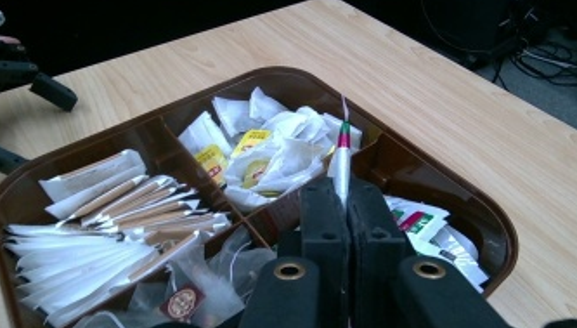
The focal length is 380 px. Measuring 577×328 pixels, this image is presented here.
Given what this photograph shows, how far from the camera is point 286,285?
6.5 centimetres

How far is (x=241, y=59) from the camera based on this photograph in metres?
0.472

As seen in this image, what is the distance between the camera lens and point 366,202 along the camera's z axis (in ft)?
0.308

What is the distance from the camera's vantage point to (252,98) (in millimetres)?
339

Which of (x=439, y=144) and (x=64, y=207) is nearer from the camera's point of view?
(x=64, y=207)

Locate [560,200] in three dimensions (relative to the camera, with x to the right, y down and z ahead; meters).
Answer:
(0.231, 0.031, 0.306)

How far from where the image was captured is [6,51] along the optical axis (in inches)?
14.42

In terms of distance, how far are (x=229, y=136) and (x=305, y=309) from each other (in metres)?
0.264

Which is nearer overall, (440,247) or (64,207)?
(440,247)

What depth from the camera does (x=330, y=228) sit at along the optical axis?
82 mm

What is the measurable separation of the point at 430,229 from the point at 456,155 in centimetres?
14.1

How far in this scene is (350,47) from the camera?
1.603 ft

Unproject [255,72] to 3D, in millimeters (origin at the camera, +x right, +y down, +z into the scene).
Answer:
(-29, -81, 339)

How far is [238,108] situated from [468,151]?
0.716ft

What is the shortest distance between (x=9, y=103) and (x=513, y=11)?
1.788 meters

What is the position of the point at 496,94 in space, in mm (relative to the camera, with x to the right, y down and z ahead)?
(232, -78, 413)

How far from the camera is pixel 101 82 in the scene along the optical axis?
445 mm

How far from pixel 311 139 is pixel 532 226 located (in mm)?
191

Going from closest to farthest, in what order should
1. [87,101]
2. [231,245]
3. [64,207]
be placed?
[231,245] → [64,207] → [87,101]

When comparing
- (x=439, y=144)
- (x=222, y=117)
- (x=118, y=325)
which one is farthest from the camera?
(x=439, y=144)

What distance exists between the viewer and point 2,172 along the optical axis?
32.7cm

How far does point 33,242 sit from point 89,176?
0.190 ft

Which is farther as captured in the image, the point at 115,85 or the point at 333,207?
the point at 115,85
